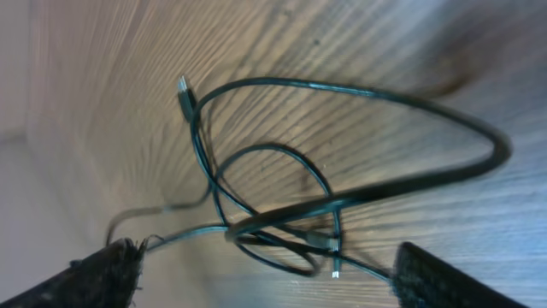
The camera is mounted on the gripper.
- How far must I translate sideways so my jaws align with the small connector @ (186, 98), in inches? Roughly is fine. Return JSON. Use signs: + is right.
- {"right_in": -3}
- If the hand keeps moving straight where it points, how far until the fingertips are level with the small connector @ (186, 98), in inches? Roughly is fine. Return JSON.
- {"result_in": 7}
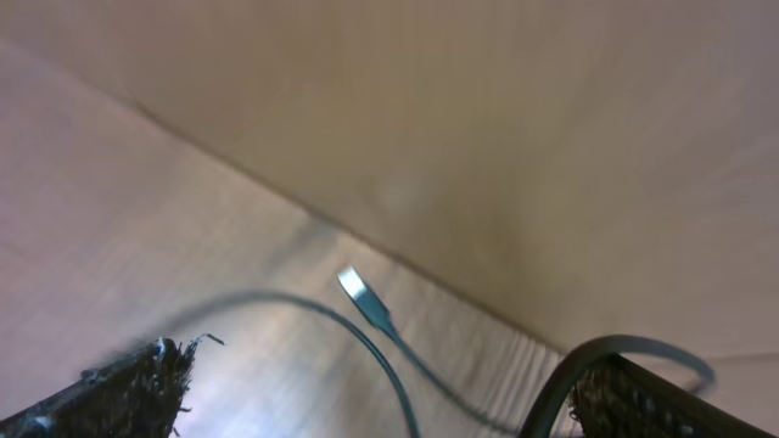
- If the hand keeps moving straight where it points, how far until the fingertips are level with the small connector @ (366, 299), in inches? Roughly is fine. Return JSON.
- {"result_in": 5}
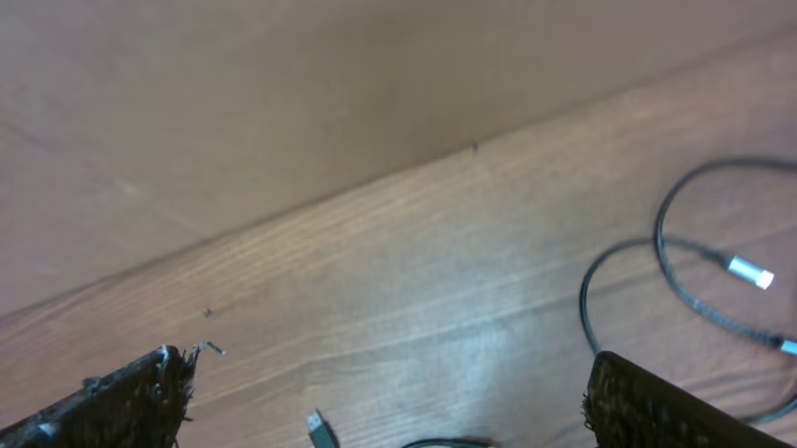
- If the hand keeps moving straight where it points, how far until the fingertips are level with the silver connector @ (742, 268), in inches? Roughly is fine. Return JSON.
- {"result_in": 8}
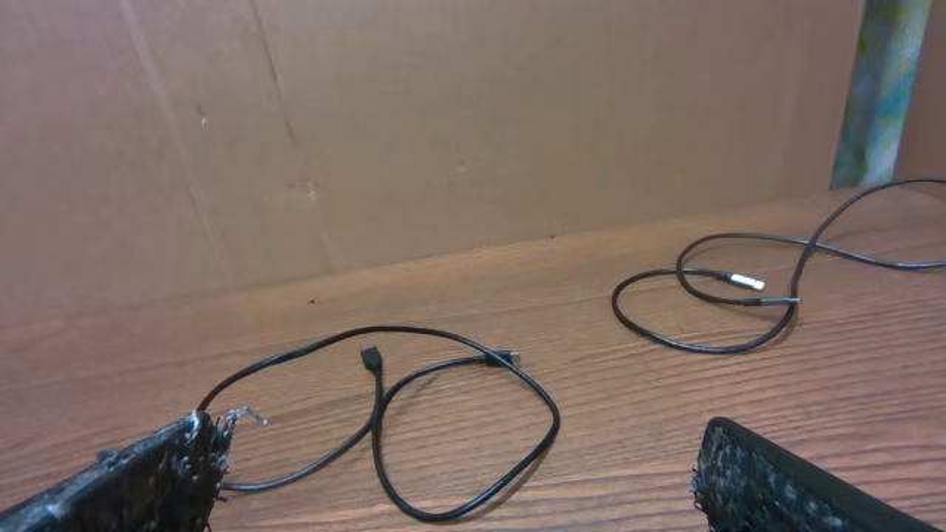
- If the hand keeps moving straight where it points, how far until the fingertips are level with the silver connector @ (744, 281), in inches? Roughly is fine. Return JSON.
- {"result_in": 13}
